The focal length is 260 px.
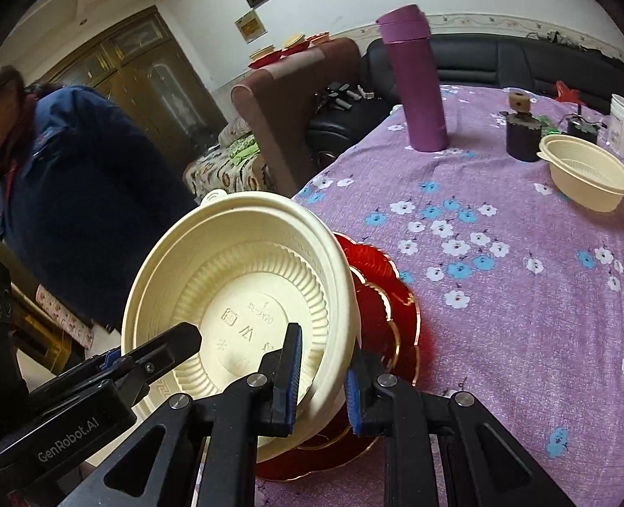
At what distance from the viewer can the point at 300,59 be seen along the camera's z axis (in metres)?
1.102

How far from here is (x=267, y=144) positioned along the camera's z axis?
126.0 centimetres

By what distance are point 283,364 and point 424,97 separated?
0.358 metres

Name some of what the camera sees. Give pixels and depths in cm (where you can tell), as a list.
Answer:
- purple flowered tablecloth [529,309]: 14.9 cm
- dark pot [525,136]

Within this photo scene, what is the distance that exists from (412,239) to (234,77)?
2975 mm

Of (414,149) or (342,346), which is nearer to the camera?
(342,346)

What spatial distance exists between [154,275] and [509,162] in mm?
413

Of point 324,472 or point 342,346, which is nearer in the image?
point 342,346

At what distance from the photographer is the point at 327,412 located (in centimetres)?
8.4

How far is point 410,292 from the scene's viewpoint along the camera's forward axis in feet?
0.518

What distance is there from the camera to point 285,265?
0.505 feet

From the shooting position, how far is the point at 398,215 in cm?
27.2

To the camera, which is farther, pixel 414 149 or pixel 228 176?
pixel 228 176

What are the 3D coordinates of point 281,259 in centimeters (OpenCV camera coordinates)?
(-1.8, 0.4, 15.4)

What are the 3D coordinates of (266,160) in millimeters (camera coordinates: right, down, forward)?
(-263, -534, 1384)

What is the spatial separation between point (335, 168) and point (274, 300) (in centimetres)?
26.2

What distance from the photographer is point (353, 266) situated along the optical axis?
0.210 meters

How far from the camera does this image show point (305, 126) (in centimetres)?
128.5
